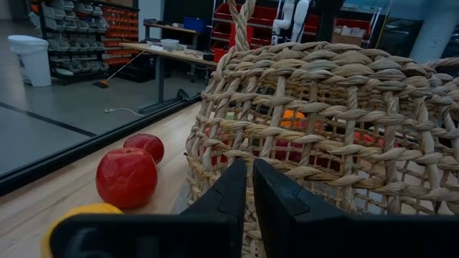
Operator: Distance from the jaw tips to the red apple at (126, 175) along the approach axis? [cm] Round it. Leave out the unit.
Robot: 15
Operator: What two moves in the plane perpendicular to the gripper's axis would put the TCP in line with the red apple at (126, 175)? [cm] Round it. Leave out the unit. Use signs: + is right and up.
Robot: (-14, -9)
